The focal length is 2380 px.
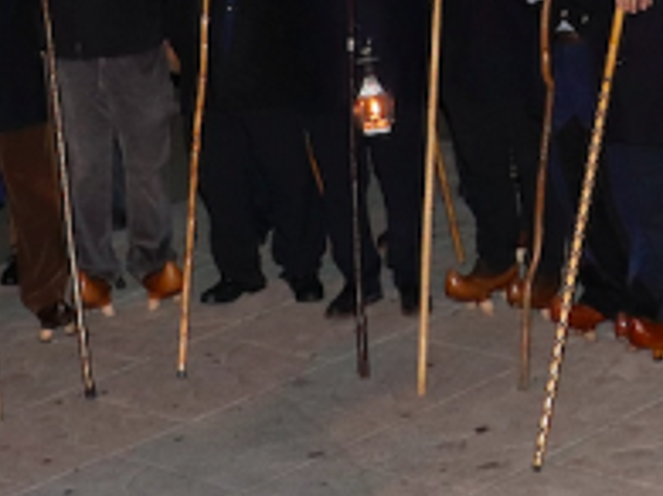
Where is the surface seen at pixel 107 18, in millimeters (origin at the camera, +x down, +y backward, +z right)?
(-953, -9912, -931)

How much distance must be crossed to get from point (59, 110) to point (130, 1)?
54cm

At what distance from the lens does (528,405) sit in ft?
28.5

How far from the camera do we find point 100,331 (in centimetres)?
1004

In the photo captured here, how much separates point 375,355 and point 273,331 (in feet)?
1.99

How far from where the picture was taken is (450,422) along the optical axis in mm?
8599

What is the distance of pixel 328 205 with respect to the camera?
10.1m

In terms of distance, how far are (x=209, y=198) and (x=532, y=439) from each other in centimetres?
240

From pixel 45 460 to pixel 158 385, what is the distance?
0.81m

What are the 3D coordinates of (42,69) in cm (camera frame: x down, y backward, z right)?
(-75, -1006, -122)

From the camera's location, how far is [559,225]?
375 inches

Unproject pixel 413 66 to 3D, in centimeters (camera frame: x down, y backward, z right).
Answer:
(-74, -972, 33)

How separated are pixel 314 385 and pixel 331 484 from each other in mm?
1065

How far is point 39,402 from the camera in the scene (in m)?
9.22

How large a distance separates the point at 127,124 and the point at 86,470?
2.13 metres

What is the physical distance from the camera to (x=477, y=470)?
8112 millimetres

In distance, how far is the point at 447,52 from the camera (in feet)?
31.6

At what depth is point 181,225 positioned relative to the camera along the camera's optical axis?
1134 cm
